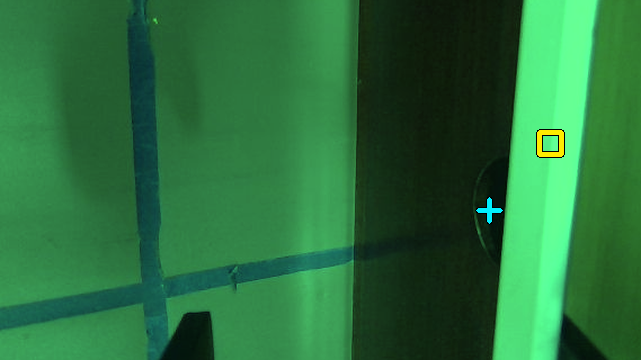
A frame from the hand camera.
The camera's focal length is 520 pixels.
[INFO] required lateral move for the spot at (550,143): right
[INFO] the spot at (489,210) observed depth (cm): 17
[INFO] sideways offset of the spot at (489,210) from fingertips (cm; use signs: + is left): -4
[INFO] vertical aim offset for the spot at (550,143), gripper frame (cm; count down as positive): -6
